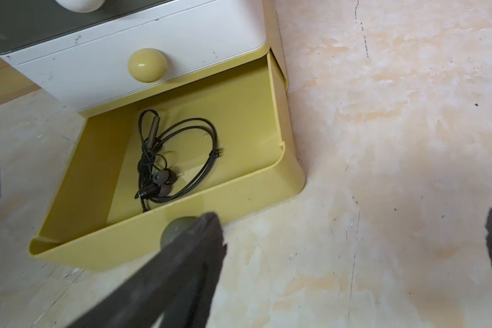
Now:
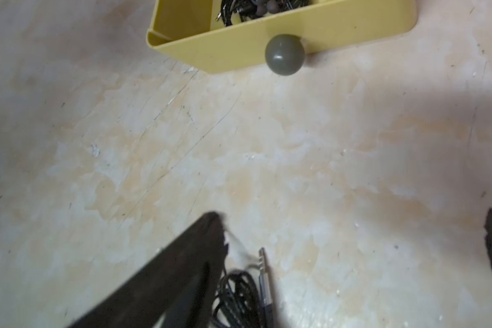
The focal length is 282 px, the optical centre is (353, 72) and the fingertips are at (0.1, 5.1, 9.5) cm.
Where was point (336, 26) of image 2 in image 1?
[233, 201]
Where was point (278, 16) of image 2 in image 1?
[177, 203]
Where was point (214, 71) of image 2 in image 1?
[103, 269]
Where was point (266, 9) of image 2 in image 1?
[169, 188]
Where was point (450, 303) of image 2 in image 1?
out of view
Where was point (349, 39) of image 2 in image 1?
[247, 209]
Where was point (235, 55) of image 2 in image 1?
[130, 246]
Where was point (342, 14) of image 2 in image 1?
[237, 190]
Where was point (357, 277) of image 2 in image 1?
out of view
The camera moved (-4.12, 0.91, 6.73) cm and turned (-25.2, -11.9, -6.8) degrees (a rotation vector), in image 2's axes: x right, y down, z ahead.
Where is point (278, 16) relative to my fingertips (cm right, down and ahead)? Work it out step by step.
Match in image 1: (177, 203)
Lens distortion: small, but non-square pixels can throw off triangulation
Estimated depth ≈ 18.9 cm
Right of the camera ≈ -5.0 cm
Down from the camera ≈ -3.5 cm
Offset = (right, down, depth) - fingertips = (-5.0, -3.5, 18.9) - (0.1, 5.1, 9.5) = (-5.1, -8.6, 9.4) cm
Would closing now pinch that exact spot? no
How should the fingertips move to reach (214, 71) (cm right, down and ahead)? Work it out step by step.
Match in image 1: (103, 269)
Lens distortion: small, but non-square pixels can throw off triangulation
Estimated depth ≈ 25.5 cm
Right of the camera = (x - centre x) × depth / focal length = (214 - 353) × 25.5 / 282 = -12.6 cm
Down from the camera = (y - centre y) × depth / focal length = (71 - 72) × 25.5 / 282 = -0.1 cm
Offset = (right, down, depth) - fingertips = (-12.6, -0.1, 25.5) - (0.1, 5.1, 9.5) = (-12.7, -5.2, 16.0) cm
Would closing now pinch that exact spot? no
